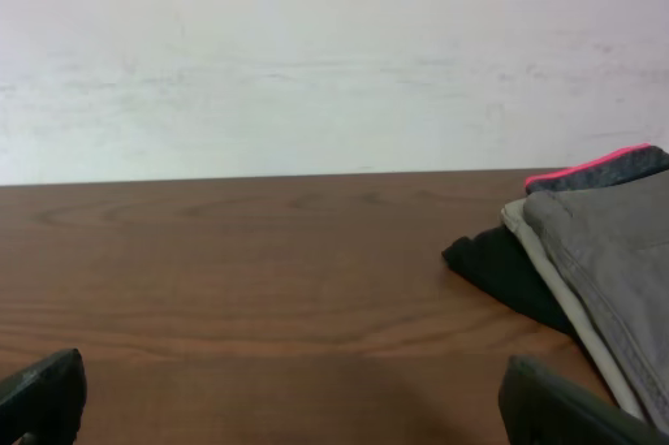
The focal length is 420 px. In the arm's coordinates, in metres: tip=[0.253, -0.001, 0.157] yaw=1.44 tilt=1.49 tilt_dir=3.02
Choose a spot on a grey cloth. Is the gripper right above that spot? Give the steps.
Grey cloth: at (625, 233)
Going straight down, the gripper lands: below the picture
Gap right in the picture ≈ 0.299 m
Gap up in the picture ≈ 0.279 m
Picture right, in the arm's axes = (cos(yaw), sin(yaw)) = (cos(1.44), sin(1.44)) = (0.130, 0.991)
Picture up, in the arm's axes = (-sin(yaw), cos(yaw)) = (-0.991, 0.130)
Move = gap right × picture right + gap up × picture up = 0.299 × (0.130, 0.991) + 0.279 × (-0.991, 0.130) = (-0.238, 0.333) m
Target = tip + move = (0.253, -0.001) + (-0.238, 0.333) = (0.015, 0.332) m
Distance to move = √((-0.238)² + 0.333²) = 0.409 m
Lined up (within 0.02 m)? 0.409 ≥ 0.02, so no
